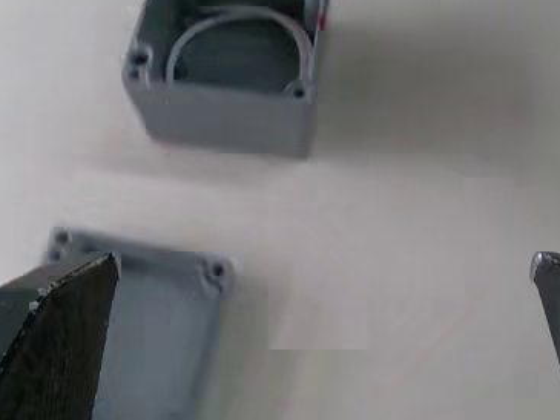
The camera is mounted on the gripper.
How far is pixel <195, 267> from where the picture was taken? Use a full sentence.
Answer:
The camera is separated from pixel <195, 267> by 0.223 m.
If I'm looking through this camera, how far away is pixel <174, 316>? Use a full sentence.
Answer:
Pixel <174, 316> is at a depth of 0.220 m.
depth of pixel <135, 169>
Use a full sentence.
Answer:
The distance between the lens and pixel <135, 169> is 0.256 m.
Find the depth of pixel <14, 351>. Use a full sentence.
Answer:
Seen from the camera, pixel <14, 351> lies at a depth of 0.063 m.
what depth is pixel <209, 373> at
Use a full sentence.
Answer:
The camera sees pixel <209, 373> at a depth of 0.215 m.
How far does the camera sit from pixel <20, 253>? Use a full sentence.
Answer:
From the lens, pixel <20, 253> is about 0.240 m away.
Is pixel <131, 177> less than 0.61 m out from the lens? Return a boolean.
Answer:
True
